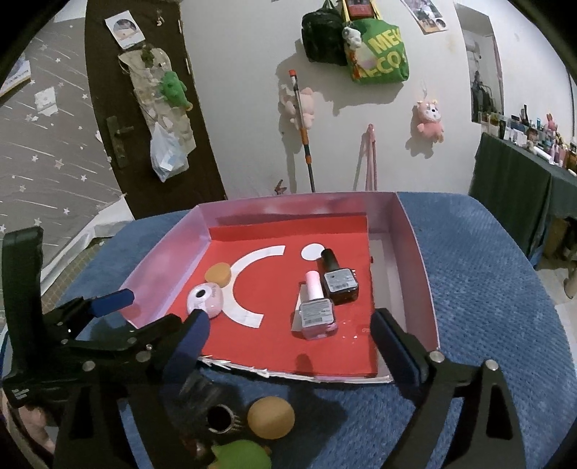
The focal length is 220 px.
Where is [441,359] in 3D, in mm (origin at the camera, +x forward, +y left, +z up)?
(60, -56, -40)

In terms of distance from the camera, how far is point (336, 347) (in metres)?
0.190

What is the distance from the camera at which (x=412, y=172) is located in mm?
1187

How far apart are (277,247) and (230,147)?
1.315 meters

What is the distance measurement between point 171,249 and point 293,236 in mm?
185

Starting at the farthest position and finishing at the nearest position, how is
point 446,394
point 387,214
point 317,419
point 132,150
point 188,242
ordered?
point 132,150 > point 188,242 > point 387,214 > point 317,419 > point 446,394

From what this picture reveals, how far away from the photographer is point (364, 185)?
1340mm

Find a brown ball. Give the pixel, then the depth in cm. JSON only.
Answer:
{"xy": [271, 417], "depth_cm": 13.5}

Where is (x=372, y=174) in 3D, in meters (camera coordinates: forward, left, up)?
(1.244, -0.515, 0.472)

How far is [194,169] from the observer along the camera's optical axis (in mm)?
1243

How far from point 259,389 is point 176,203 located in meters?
1.178

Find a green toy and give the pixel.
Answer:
(242, 456)

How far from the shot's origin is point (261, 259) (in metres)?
0.313

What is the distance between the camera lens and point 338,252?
0.289 m

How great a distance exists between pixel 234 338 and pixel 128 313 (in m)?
0.143

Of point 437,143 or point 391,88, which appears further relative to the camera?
point 437,143

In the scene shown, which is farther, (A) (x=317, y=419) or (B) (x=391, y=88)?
(B) (x=391, y=88)

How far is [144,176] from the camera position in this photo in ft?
2.834

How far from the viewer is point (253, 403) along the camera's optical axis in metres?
0.160
